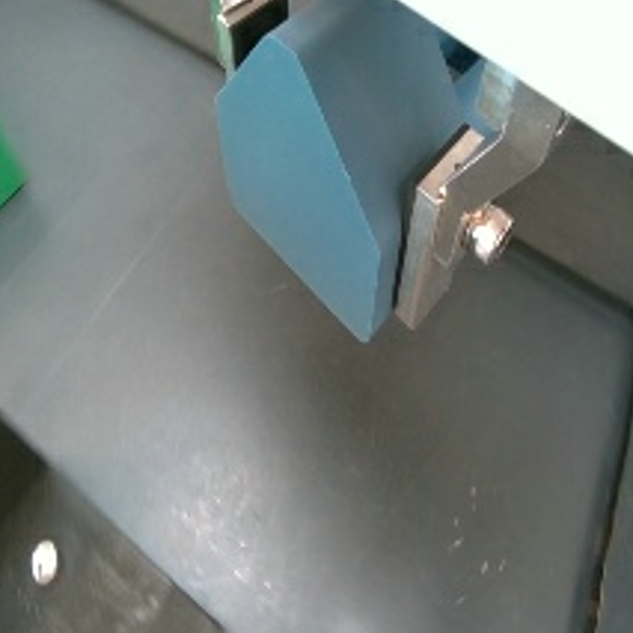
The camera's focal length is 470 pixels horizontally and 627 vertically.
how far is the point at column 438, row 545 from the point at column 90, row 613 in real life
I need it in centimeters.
14.2 centimeters
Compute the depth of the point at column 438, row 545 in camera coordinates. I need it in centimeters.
20.2 centimeters
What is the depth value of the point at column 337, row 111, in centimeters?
11.4 centimeters
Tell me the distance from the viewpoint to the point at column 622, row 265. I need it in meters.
0.242 meters
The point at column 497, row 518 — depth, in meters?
0.207 meters
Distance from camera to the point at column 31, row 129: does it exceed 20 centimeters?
Yes
